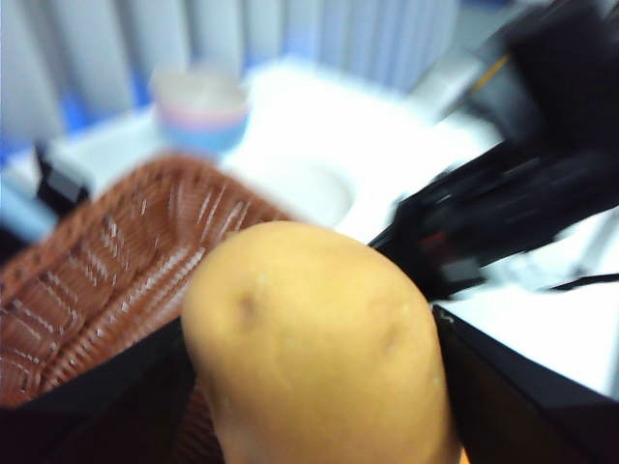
the potato at <314, 338> vs the point at <457, 319> farther:
point at <457, 319>
foreground pick, the point at <62, 421> vs the point at <250, 271>:
point at <62, 421>
viewer distance to the point at <346, 286> (metres):
0.090
distance camera to the point at <213, 152> (metres):
0.666
distance the point at <346, 286> to the potato at <314, 338> (metres):
0.013
